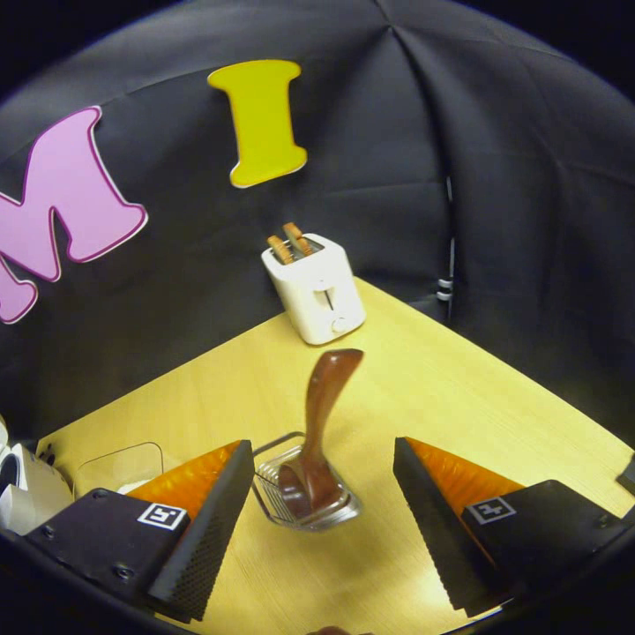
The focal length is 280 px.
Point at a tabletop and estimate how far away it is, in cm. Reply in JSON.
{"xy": [451, 396], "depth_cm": 32.2}
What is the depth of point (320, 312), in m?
0.46
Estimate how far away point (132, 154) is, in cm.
28.7
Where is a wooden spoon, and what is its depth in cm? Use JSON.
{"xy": [318, 423], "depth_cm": 18.0}
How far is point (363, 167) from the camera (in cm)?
48.8
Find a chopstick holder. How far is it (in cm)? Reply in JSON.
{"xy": [347, 511], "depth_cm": 19.1}
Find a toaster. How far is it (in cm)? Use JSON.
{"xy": [316, 286], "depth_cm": 42.7}
